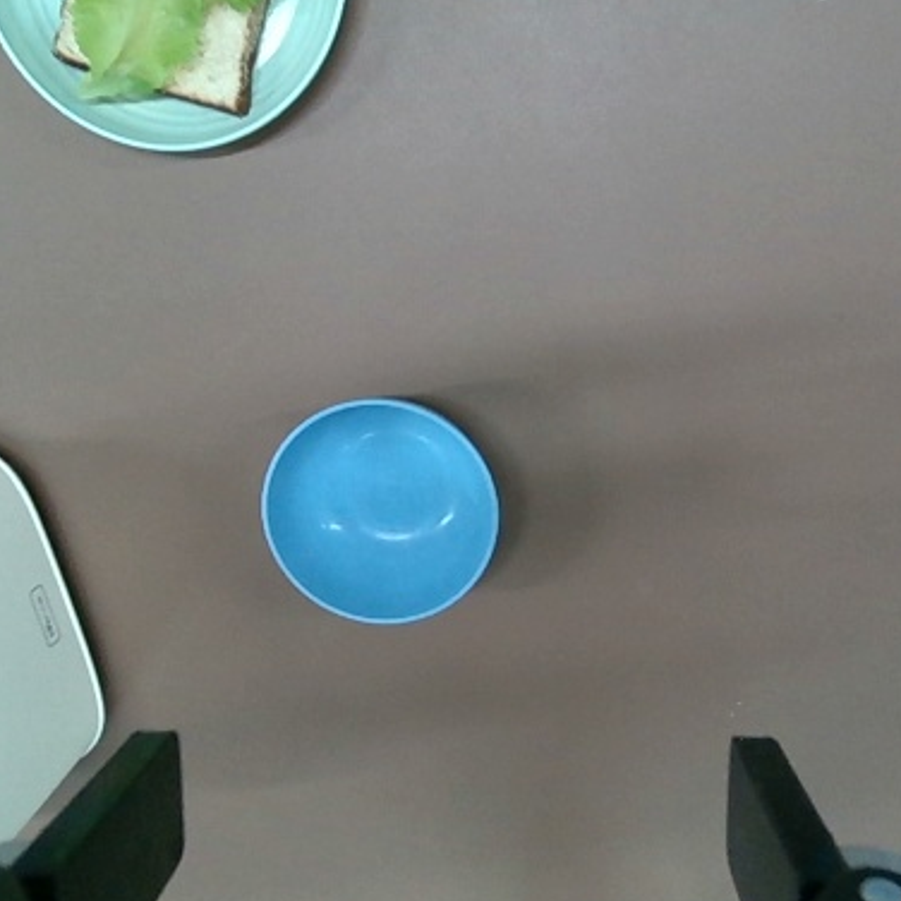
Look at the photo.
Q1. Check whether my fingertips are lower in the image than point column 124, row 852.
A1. no

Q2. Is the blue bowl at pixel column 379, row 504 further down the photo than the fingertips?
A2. no

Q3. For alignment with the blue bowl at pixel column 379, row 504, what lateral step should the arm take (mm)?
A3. 76 to the left

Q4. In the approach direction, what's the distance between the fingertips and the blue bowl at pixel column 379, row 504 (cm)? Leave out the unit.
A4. 40.7

